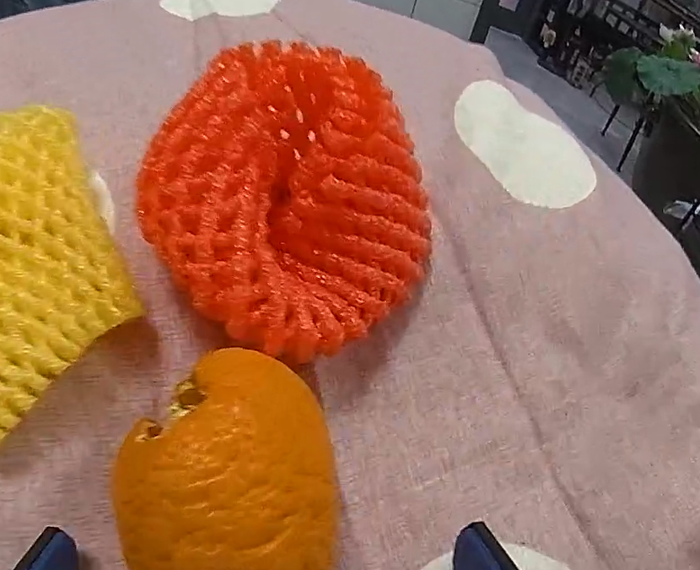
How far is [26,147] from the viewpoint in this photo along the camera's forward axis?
12.3 centimetres

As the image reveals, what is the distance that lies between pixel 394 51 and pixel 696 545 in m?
0.232

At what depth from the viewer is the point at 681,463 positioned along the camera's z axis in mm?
138

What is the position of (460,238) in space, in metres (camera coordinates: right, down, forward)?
(0.037, -0.016, 0.172)

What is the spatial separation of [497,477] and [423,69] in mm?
173

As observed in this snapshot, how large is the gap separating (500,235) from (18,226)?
0.490ft

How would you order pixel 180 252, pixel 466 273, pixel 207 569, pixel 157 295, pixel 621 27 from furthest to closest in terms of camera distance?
pixel 621 27 > pixel 466 273 > pixel 157 295 > pixel 180 252 > pixel 207 569

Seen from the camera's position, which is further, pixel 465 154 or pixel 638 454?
pixel 465 154

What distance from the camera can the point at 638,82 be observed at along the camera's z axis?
168.6 cm

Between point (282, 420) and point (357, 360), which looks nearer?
point (282, 420)

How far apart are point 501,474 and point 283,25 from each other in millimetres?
215

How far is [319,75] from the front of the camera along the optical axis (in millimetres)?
126

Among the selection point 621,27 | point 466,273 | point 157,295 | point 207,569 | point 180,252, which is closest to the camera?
point 207,569

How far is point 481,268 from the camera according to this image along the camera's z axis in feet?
0.556

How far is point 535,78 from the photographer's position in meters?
3.125

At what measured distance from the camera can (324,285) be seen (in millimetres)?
135

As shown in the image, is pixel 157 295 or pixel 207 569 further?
pixel 157 295

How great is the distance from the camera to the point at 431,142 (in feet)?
0.619

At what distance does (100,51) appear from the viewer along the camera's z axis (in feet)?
0.658

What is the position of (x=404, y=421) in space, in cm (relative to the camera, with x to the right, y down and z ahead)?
(1.7, 4.0, 14.8)

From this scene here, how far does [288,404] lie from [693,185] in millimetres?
1917

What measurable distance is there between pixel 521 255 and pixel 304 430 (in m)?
0.108

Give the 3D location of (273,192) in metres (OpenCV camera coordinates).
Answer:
(-0.018, -0.023, 0.127)
